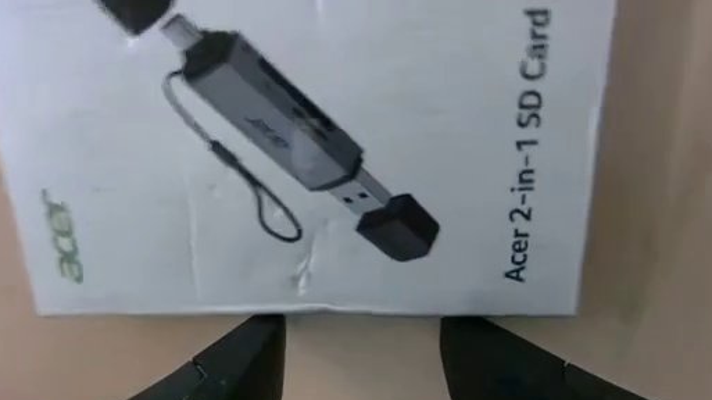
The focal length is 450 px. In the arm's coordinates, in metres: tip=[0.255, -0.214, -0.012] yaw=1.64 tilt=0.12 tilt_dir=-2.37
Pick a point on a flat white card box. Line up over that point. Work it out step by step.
Flat white card box: at (300, 149)
Where the gripper would land: (372, 314)
Error right in the image ≈ -0.015 m
Error up in the image ≈ 0.043 m
Image right, in the arm's axes = (cos(yaw), sin(yaw)) = (cos(1.64), sin(1.64)) = (-0.069, 0.998)
Image up, in the arm's axes = (-sin(yaw), cos(yaw)) = (-0.998, -0.069)
Move = error right * image right + error up * image up = -0.015 * (-0.069, 0.998) + 0.043 * (-0.998, -0.069) = (-0.042, -0.018) m
Goal = tip + move = (0.255, -0.214) + (-0.042, -0.018) = (0.213, -0.232) m
Length of the move = sqrt((-0.042)^2 + (-0.018)^2) = 0.046 m
Lined up to begin with (within 0.02 m)? 0.046 >= 0.02, so no
